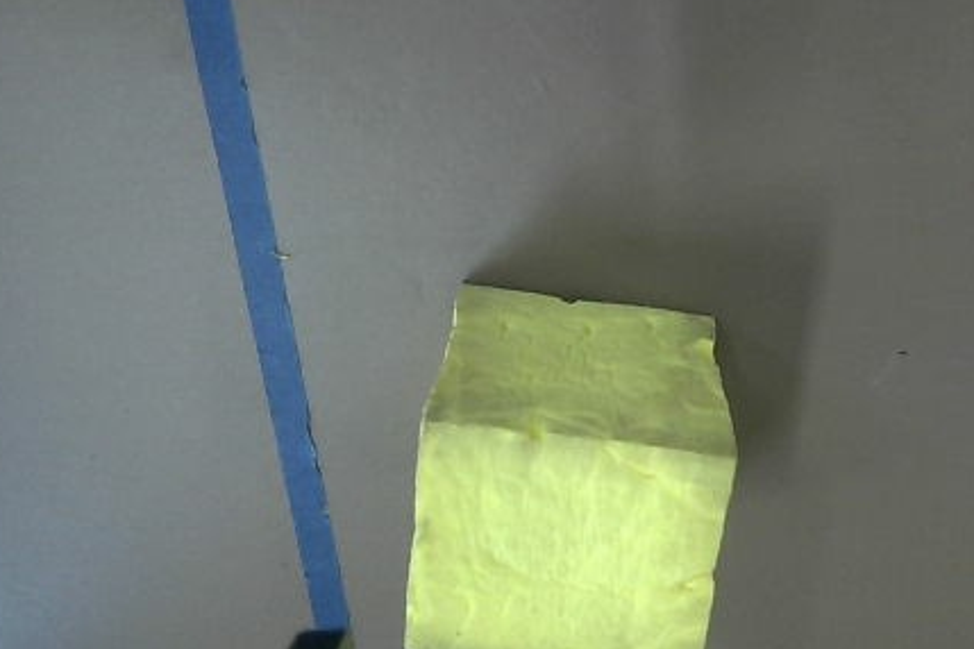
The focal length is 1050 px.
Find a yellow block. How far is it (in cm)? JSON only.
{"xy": [573, 493], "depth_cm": 20.1}
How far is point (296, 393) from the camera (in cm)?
25.6
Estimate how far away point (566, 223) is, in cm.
23.4
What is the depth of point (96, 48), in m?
0.221
